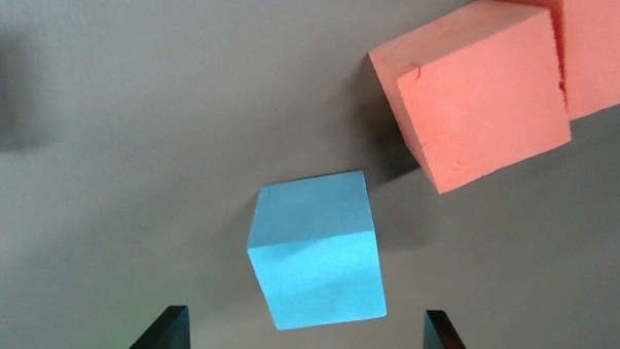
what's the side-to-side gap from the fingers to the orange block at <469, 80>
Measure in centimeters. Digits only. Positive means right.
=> +6.4
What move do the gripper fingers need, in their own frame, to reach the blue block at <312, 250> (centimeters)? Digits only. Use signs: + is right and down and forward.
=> (+0.1, -2.6, +2.6)
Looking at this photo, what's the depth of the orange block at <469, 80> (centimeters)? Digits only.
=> 15.6
